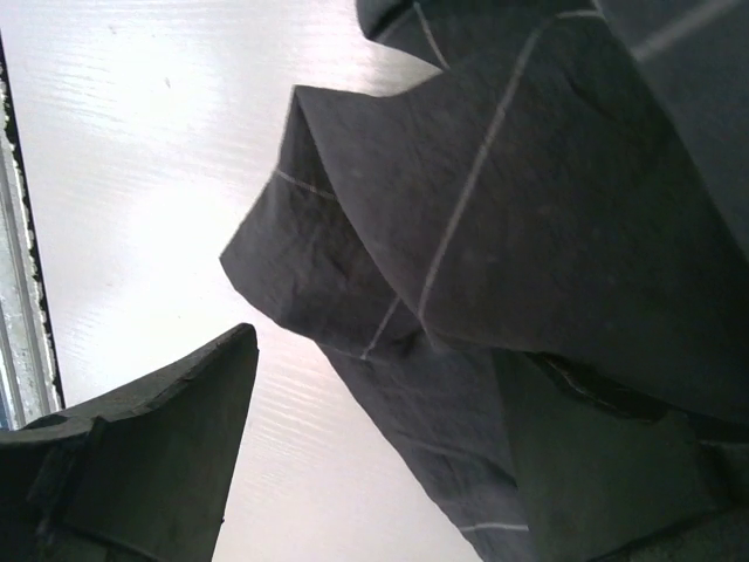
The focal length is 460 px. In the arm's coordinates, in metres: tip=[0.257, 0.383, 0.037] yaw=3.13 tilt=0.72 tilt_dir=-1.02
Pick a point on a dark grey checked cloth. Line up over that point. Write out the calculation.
Dark grey checked cloth: pixel (513, 207)
Going straight down, the gripper lands at: (379, 326)
Gap right in the image ≈ 0.042 m
Gap up in the image ≈ 0.044 m
Image right, in the arm's axes = (cos(yaw), sin(yaw)) = (cos(3.13), sin(3.13)) = (-1.000, 0.012)
Image up, in the arm's axes = (-sin(yaw), cos(yaw)) = (-0.012, -1.000)
Move = gap right × image right + gap up × image up = 0.042 × (-1.000, 0.012) + 0.044 × (-0.012, -1.000) = (-0.043, -0.043) m
Goal = tip + move = (0.257, 0.383) + (-0.043, -0.043) = (0.214, 0.340) m
Distance to move = √((-0.043)² + (-0.043)²) = 0.061 m
Lined up to begin with (within 0.02 m)? 0.061 ≥ 0.02, so no
